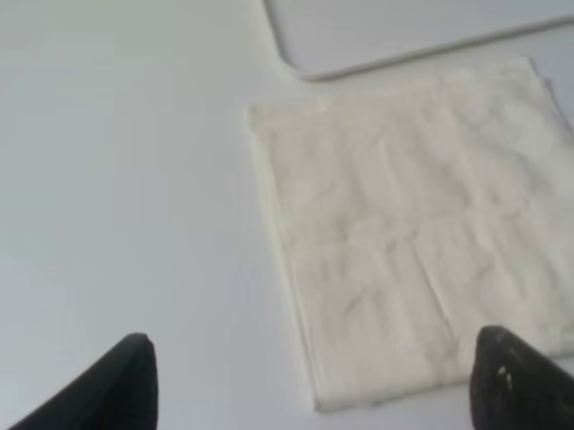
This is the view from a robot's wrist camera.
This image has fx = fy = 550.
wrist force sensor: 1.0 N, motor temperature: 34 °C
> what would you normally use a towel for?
drying or wiping things
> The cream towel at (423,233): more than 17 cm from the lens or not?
yes
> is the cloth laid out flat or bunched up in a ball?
laid out flat, with some creases
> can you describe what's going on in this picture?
a cream-coloured cloth is lying on a plain, pale surface, with part of a light object with a rounded corner near the top edge. two dark gripper tips poke in at the bottom corners, and nothing is held between them.
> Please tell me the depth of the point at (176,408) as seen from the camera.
roughly 34.9 cm
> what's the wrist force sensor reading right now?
1.0 N
